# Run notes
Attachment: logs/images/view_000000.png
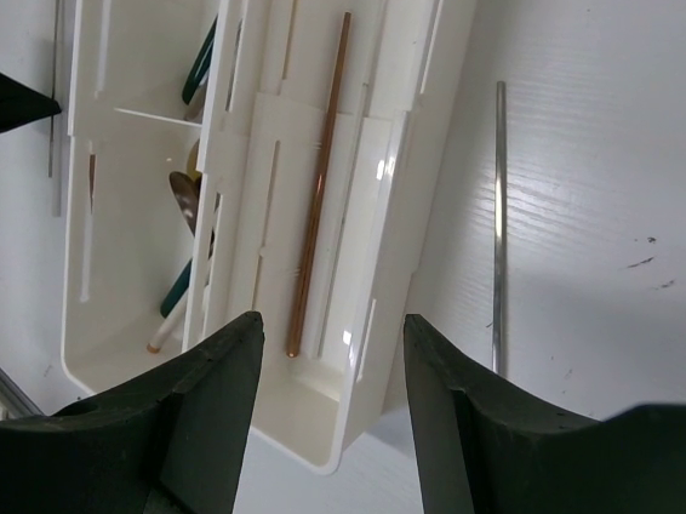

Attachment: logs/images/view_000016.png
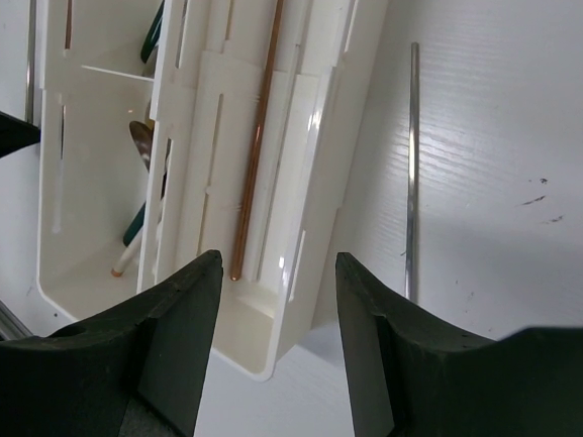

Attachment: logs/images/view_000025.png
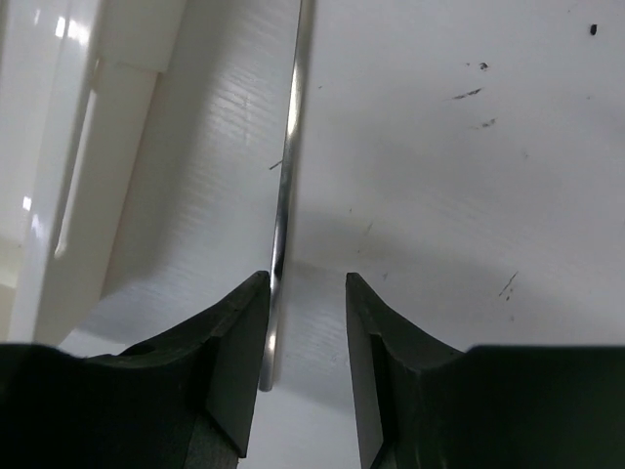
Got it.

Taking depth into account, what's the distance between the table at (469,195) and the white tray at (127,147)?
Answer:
13.4 centimetres
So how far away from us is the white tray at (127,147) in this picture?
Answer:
13.5 centimetres
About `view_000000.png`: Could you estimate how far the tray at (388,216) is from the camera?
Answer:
23.0 centimetres
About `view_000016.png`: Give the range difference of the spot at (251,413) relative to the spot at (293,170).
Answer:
6.1 centimetres
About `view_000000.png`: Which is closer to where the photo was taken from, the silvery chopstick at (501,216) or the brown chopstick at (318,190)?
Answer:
the silvery chopstick
